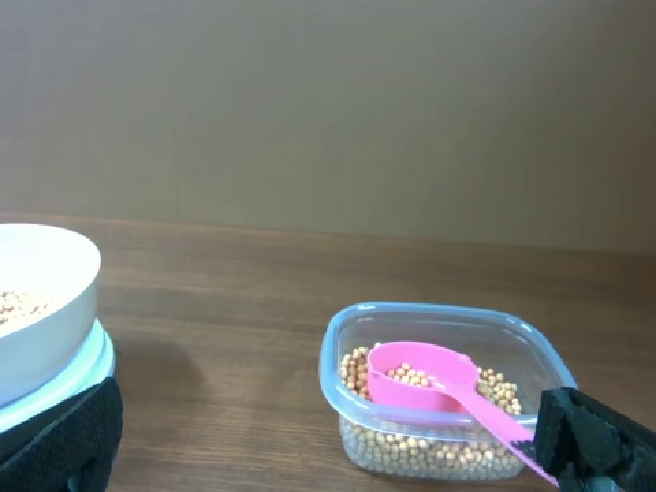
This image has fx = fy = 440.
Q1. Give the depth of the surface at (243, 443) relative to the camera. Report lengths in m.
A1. 0.308 metres

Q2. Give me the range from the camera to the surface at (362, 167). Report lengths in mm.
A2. 596 millimetres

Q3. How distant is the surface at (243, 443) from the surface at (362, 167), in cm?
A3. 39.1 centimetres

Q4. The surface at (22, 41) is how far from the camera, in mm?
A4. 541 millimetres

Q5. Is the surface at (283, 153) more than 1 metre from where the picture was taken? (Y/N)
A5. N

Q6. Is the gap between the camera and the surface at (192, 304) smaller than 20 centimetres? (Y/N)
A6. N

